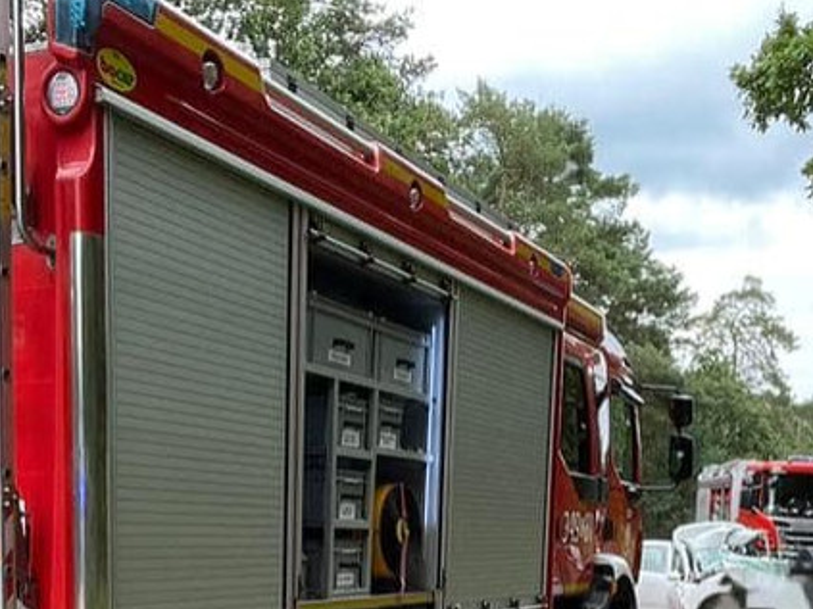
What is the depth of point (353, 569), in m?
5.008
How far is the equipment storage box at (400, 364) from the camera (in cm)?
536.7
